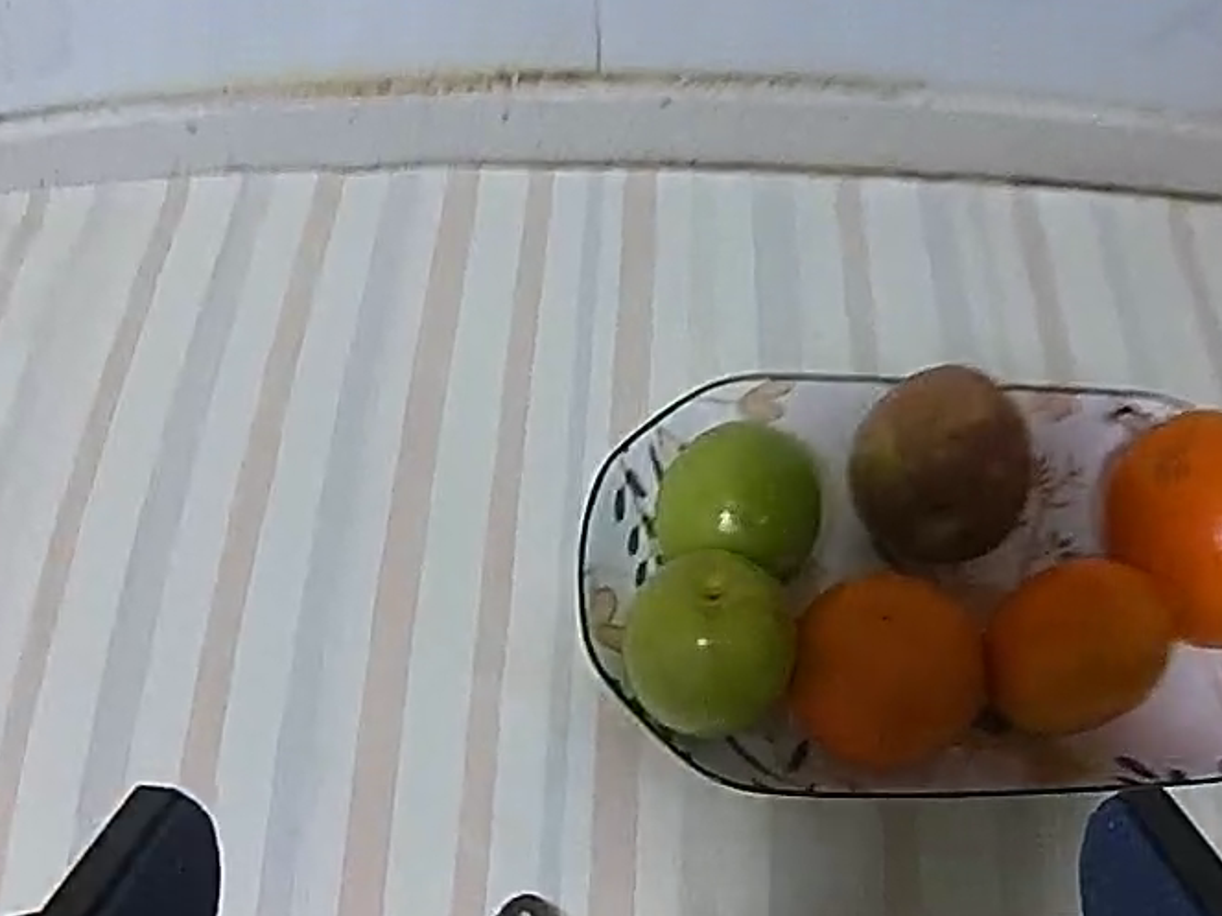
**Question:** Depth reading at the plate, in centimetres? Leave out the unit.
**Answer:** 36

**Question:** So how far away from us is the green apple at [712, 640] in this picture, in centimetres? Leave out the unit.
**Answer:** 32

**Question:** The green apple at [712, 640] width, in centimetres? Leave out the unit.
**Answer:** 5

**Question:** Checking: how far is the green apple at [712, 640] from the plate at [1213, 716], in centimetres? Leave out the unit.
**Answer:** 19

